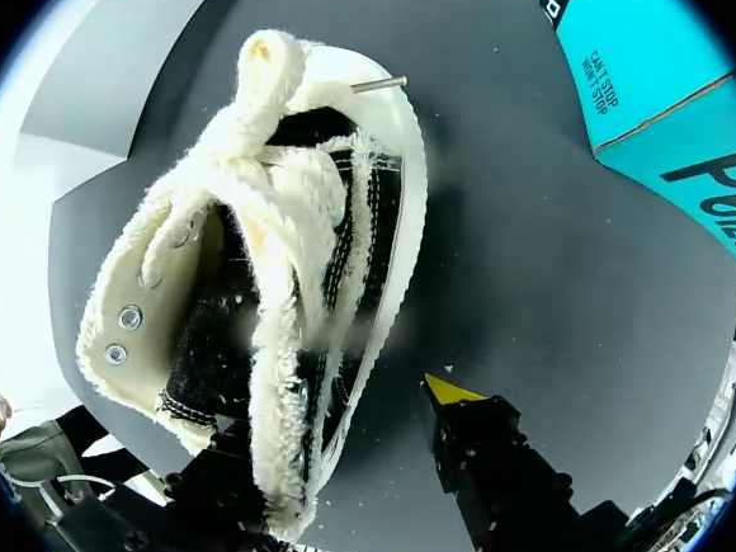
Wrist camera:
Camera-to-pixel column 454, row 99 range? around 123 millimetres
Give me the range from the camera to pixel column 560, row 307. around 120 millimetres
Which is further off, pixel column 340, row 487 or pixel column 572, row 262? pixel column 340, row 487
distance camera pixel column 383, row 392 around 136 millimetres
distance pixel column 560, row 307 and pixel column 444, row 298 around 69 millimetres
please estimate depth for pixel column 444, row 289 around 129 millimetres
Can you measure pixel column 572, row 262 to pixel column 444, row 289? around 79 millimetres
